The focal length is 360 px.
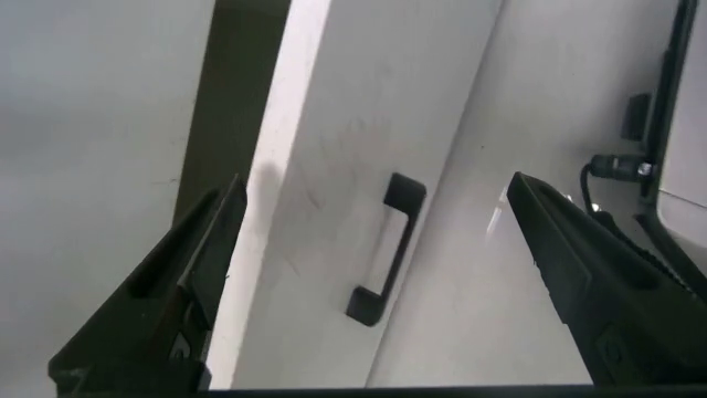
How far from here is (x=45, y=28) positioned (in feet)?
0.345

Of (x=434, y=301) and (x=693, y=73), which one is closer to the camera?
(x=693, y=73)

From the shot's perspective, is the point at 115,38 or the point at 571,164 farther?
the point at 571,164

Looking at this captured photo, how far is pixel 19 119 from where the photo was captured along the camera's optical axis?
108mm

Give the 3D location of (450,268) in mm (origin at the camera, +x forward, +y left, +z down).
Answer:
(654, -179, 118)

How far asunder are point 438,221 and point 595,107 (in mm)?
303

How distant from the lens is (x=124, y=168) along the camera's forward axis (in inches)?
5.41

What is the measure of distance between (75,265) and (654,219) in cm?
44.0

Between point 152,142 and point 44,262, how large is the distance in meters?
0.057

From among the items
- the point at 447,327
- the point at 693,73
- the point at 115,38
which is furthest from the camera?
the point at 447,327

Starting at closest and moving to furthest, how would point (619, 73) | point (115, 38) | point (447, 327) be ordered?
point (115, 38) < point (619, 73) < point (447, 327)

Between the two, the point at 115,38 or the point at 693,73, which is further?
the point at 693,73

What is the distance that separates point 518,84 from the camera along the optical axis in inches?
23.29

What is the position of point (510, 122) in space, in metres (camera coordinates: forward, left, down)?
(0.599, -0.267, -0.135)

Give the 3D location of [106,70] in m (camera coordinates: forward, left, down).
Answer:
(0.121, 0.083, -0.045)

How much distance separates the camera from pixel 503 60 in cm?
60.0

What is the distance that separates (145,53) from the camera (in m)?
0.129

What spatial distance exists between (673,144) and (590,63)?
0.904ft

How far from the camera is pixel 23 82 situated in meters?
0.105

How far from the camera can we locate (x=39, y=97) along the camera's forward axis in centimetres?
10.9

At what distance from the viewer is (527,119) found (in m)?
0.586

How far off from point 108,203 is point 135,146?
2.4 centimetres
